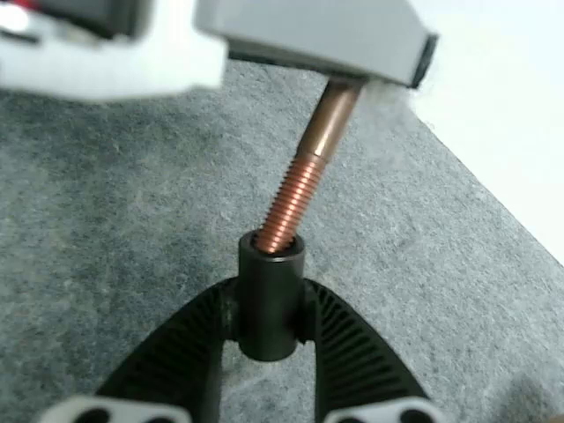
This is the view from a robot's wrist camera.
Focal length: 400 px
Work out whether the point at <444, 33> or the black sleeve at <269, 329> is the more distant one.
The point at <444, 33>.
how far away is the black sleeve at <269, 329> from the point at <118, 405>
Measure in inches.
2.0 inches.
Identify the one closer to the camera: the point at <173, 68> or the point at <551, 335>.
The point at <173, 68>.
